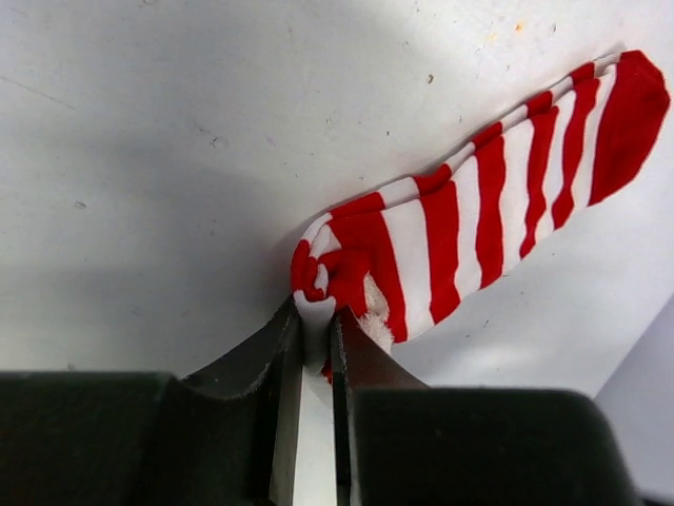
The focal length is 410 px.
For the fingertips to be even with the Santa sock, the arm must advance 17 millimetres.
With respect to the fingers, the Santa sock is located on the right.
